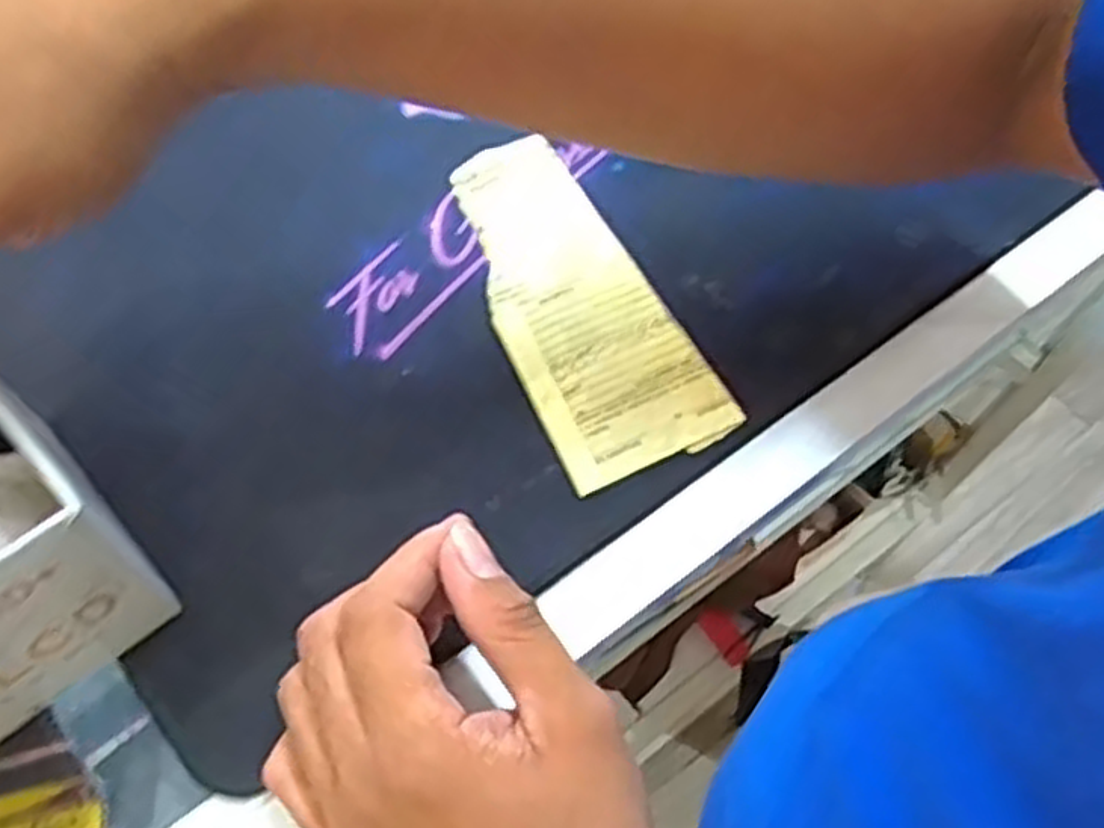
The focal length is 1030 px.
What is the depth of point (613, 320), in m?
0.405
